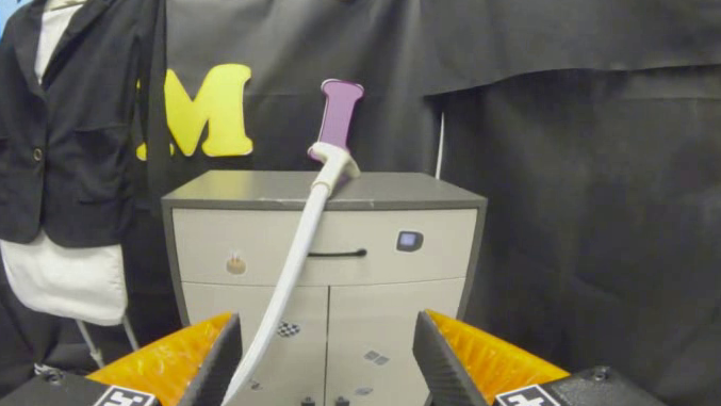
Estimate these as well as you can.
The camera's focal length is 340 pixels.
Operator: Let me check the distance from the spot at (398, 110) to the grey cabinet @ (323, 307). [millimetres] Digits only.
Robot: 739
Operator: Checking: how far is the dark jacket @ (74, 115) from my camera right now (millimetres)? Digits only.
Robot: 425
Operator: how far away is the grey cabinet @ (323, 307) from the camera in this shot
[millimetres] Digits only.
Robot: 556
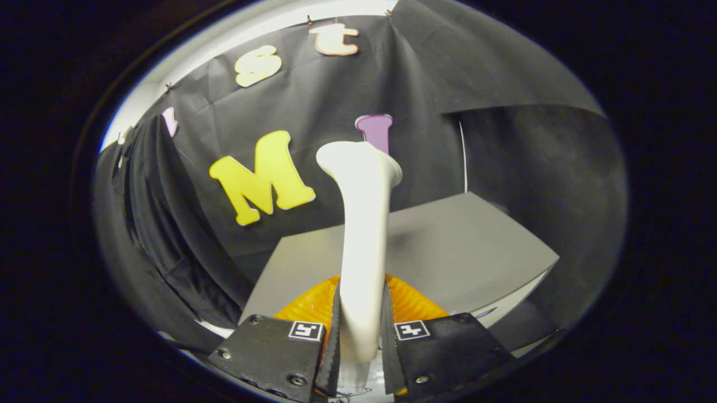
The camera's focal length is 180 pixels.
Operator: Let me check the distance from the slim white plastic garment steamer @ (361, 224) to the grey table @ (448, 252). [millimetres] Digits only.
Robot: 200
Operator: Checking: how far is the spot at (473, 297) from my camera right now (millimetres)? Digits only.
Robot: 164
Operator: how far away is the spot at (298, 116) from the camera in this shot
[millimetres] Digits only.
Robot: 516
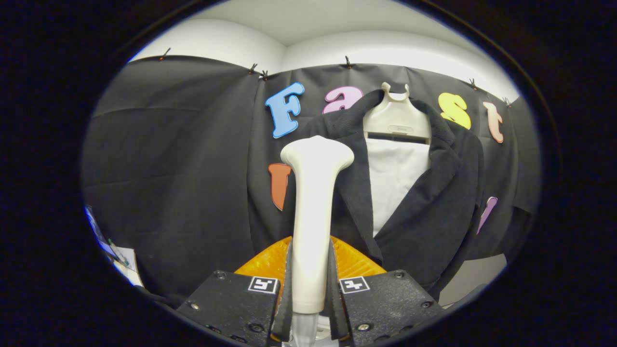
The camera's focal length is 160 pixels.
Operator: Let me check the distance from the white garment steamer @ (313, 202) to the white panel @ (392, 180). [millimetres] Digits only.
Robot: 170
Operator: Checking: how far is the white garment steamer @ (313, 202) from my camera right now (millimetres)? Digits only.
Robot: 129
Operator: how far away is the black jacket @ (429, 211) from the camera in this shot
[millimetres] Digits only.
Robot: 195
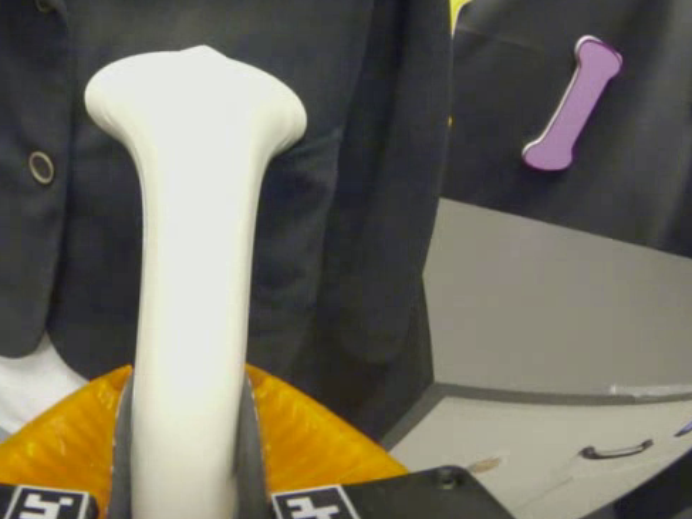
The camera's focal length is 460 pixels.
Operator: Let me check the distance from the black jacket @ (152, 40) to the white garment steamer @ (195, 239). [millimetres] Digits only.
Robot: 164
Operator: Checking: how far is the grey cabinet @ (564, 339) from my camera right now (millimetres)? Digits only.
Robot: 327
Operator: how far away is the black jacket @ (152, 40) from the camera in this shot
[millimetres] Digits only.
Robot: 208
